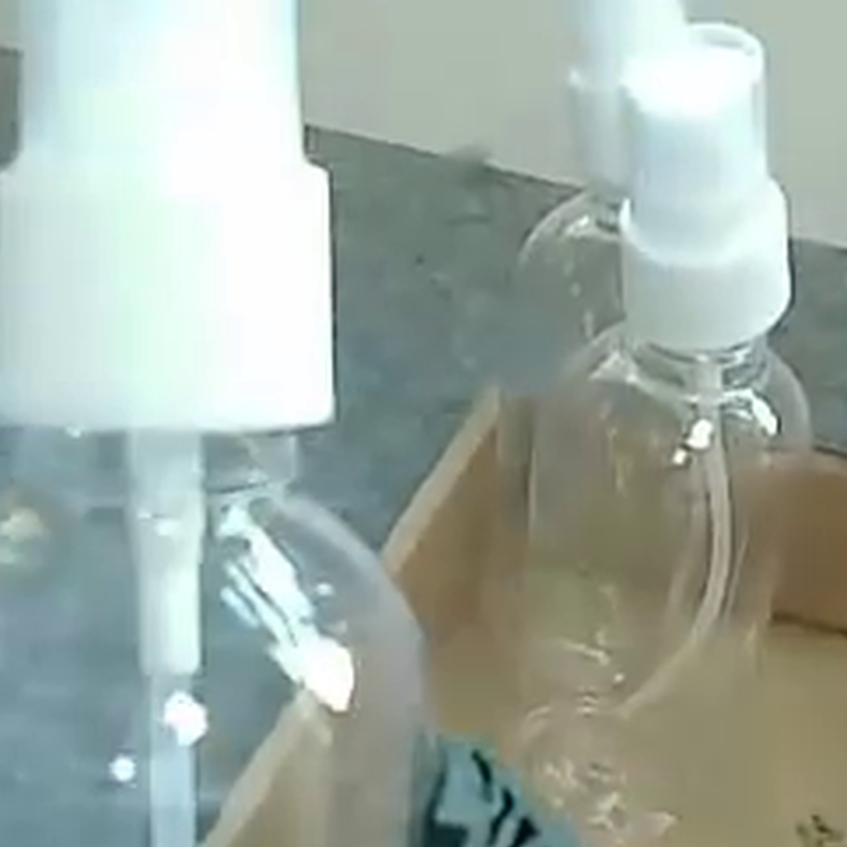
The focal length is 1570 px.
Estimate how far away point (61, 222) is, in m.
0.105
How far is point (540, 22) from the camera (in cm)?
46.9
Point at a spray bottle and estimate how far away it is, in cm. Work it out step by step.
Position in the image: (673, 425)
Endpoints: (541, 404), (797, 463)
Apparent size = sqrt((797 - 541)**2 + (463 - 404)**2) = 263 px
True size ~ 4.0 cm
Depth = focal length * true size / apparent size = 1570 * 4.0 / 263 = 23.9 cm
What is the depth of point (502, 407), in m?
0.325
